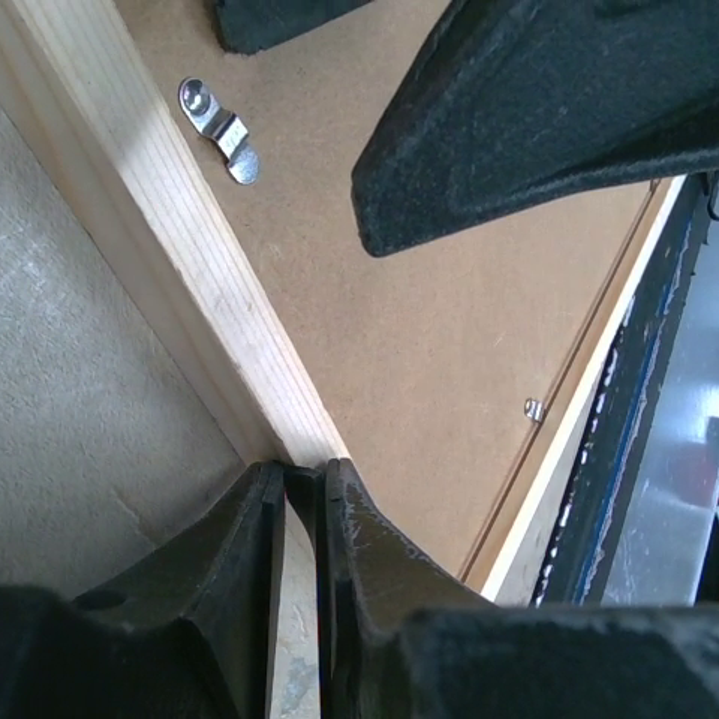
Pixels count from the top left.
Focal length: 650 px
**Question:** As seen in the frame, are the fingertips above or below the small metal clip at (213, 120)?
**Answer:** In the frame, the fingertips are below the small metal clip at (213, 120).

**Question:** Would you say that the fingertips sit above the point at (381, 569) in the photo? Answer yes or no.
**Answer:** Yes.

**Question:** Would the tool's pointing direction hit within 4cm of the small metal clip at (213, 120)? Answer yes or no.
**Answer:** no

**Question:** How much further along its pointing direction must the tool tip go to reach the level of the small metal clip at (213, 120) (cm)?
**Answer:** Estimated 3.7cm.

